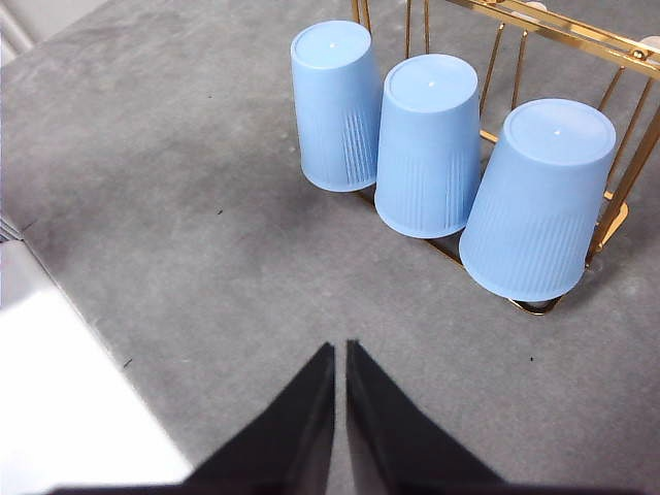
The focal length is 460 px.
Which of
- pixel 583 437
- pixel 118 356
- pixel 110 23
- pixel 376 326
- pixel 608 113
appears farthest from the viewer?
pixel 110 23

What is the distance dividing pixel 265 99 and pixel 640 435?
461 mm

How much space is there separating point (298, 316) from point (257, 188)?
0.491ft

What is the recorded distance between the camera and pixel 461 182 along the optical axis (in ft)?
0.975

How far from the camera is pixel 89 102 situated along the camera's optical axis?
23.11 inches

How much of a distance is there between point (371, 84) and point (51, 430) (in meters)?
0.356

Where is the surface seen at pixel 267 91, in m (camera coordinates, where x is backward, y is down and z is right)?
(-0.537, -0.178, -0.081)

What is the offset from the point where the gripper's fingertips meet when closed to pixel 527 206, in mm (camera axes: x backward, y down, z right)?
(-116, -50, 96)

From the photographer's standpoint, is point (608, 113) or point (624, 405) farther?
point (608, 113)

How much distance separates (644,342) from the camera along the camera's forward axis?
319mm

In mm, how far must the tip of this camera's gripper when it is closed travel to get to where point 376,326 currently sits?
240

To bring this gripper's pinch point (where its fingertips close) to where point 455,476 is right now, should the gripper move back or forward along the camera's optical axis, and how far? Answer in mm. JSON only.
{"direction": "back", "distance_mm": 56}

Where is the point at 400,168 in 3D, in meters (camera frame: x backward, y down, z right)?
(-0.294, -0.049, 0.039)

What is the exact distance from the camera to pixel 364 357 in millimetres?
112

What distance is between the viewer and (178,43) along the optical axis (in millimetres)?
623

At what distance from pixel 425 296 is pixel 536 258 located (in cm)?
12.1

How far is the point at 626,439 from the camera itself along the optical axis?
290mm

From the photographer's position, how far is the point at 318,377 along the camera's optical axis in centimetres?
10.0

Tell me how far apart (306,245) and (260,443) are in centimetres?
33.8

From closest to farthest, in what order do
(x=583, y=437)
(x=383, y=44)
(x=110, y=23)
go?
(x=583, y=437) → (x=383, y=44) → (x=110, y=23)

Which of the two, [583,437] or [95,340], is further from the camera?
[95,340]

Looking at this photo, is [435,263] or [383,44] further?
[383,44]

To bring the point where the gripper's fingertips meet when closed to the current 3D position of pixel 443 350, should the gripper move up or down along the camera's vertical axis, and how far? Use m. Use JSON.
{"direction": "down", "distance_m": 0.047}

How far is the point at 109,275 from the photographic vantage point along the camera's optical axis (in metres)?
0.434

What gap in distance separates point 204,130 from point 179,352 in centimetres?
25.8

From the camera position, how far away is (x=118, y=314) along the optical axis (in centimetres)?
40.9

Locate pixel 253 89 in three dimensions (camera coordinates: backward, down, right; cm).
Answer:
(-54.4, -18.3, -9.9)
